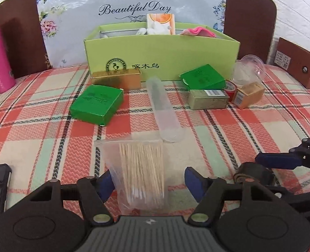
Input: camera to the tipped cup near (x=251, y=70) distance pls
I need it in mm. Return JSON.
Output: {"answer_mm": 269}
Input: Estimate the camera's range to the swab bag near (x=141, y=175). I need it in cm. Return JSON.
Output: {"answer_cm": 13.3}
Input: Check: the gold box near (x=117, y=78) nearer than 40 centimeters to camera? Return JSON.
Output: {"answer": true}
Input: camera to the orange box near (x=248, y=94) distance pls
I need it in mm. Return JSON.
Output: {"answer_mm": 236}
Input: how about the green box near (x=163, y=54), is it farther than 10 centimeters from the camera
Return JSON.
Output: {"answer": true}
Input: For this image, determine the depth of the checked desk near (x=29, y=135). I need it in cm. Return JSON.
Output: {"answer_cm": 19.2}
